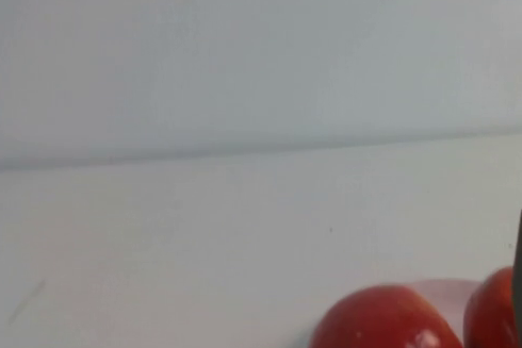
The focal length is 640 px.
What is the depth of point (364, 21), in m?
0.751
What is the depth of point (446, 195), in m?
0.644
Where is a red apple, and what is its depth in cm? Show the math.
Pixel: (381, 325)
Opposite edges: (319, 324), (447, 324)
Size in pixels = 447 - 319 = 128 px
Real size: about 6.6 cm
Distance from the camera = focal length * real size / size in pixels = 640 * 6.6 / 128 = 33.0 cm
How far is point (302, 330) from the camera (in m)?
0.450
